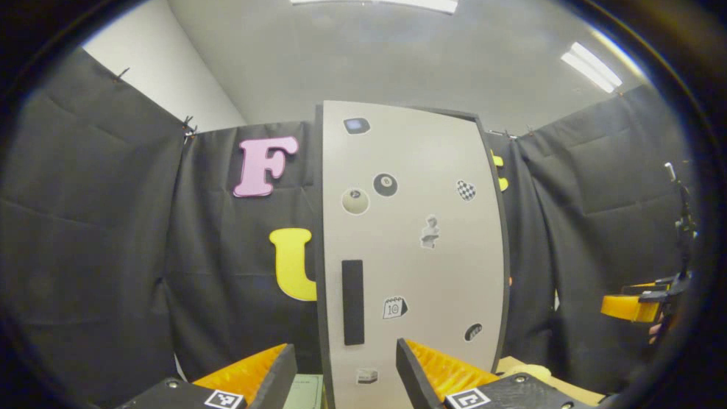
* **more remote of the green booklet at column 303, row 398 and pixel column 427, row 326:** The green booklet at column 303, row 398
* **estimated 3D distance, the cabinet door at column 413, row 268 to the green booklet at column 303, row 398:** 0.593 m
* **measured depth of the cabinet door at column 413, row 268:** 0.417 m
